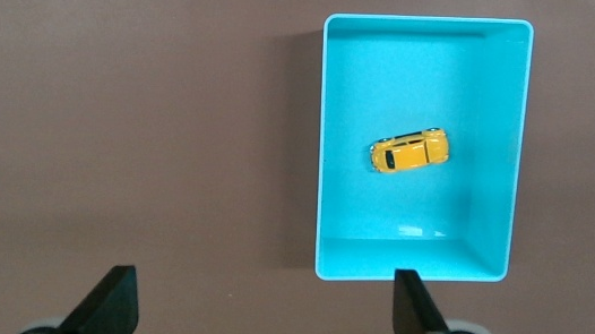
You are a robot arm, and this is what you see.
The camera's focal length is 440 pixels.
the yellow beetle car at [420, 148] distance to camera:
57.5 centimetres
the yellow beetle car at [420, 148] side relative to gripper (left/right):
Right
